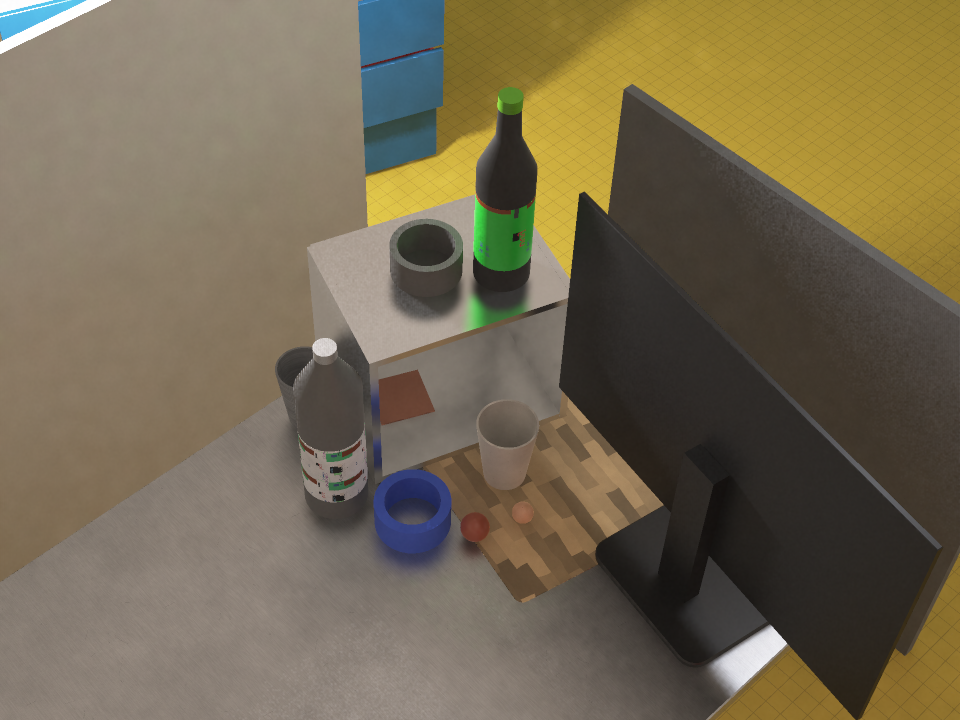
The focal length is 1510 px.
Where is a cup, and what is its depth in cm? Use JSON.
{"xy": [506, 432], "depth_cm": 210.0}
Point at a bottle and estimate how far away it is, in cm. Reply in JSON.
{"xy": [505, 201], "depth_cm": 185.6}
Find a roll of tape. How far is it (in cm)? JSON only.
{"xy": [423, 240], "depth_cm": 201.5}
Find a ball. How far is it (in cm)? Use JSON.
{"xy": [474, 527], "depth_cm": 201.6}
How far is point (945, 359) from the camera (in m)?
2.166
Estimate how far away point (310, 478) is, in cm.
201.0
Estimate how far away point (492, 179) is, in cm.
183.9
